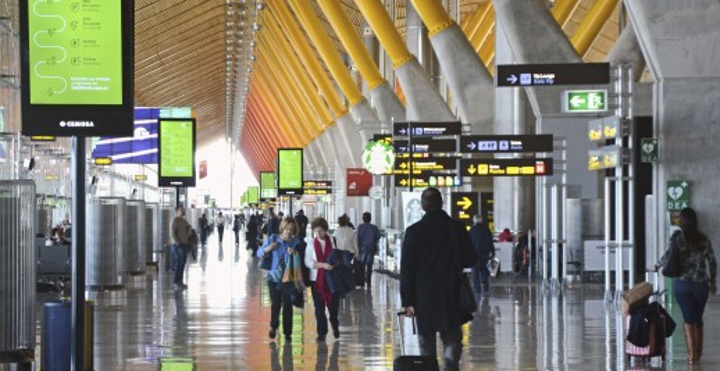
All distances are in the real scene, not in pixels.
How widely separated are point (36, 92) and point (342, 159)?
2251 inches

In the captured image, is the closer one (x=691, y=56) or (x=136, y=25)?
(x=691, y=56)

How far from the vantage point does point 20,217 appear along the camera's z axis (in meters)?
13.7

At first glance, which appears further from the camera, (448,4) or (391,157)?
(448,4)

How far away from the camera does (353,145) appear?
63.3 meters

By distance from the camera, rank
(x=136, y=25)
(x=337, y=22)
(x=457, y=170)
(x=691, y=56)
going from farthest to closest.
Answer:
(x=136, y=25), (x=337, y=22), (x=457, y=170), (x=691, y=56)

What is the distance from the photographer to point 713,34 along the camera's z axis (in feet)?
80.4

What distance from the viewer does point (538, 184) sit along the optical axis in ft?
111

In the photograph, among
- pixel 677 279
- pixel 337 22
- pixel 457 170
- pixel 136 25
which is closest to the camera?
pixel 677 279

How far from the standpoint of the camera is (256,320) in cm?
2043

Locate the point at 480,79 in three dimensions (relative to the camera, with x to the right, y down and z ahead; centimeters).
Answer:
(301, -265, 3820)

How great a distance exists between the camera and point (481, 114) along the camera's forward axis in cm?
3886

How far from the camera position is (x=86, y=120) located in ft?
41.0

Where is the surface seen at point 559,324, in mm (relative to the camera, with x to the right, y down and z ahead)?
(2584, 1801, 19798)

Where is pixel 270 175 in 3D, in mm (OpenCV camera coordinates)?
(-4514, -490, 76616)

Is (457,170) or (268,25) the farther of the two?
(268,25)

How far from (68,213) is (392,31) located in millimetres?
14869

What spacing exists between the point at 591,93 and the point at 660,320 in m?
11.4

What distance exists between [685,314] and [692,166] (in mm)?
11221

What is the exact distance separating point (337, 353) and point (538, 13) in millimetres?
15978

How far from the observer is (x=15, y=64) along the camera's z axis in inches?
1640

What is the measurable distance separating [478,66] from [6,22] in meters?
12.2

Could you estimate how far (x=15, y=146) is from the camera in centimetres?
4058
